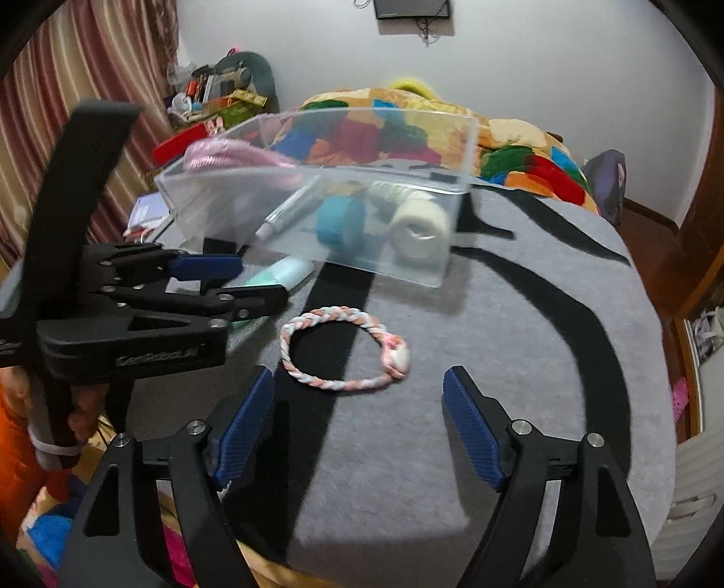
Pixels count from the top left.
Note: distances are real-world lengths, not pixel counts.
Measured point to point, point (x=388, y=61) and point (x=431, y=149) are 1509 millimetres apart.
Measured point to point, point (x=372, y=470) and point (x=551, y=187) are 619 millimetres apart.
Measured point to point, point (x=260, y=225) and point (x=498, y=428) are 190 millimetres apart.
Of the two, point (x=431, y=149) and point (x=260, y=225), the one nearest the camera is point (x=260, y=225).
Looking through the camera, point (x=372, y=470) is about 106 millimetres away.
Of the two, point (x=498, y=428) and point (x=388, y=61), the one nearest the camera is point (x=498, y=428).
